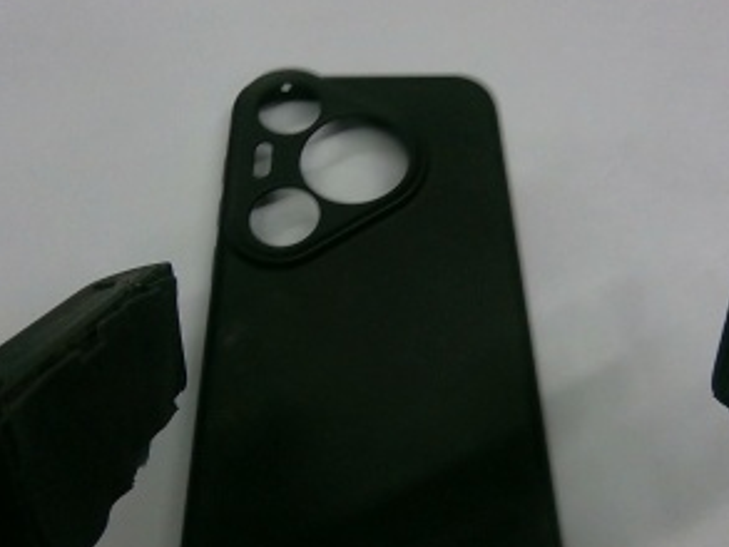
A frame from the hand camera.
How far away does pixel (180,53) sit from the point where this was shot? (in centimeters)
roughly 17.8 centimeters
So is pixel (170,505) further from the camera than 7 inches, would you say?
no
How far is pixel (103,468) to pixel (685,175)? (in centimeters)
roughly 16.3 centimeters
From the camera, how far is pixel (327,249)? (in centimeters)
roughly 13.8 centimeters
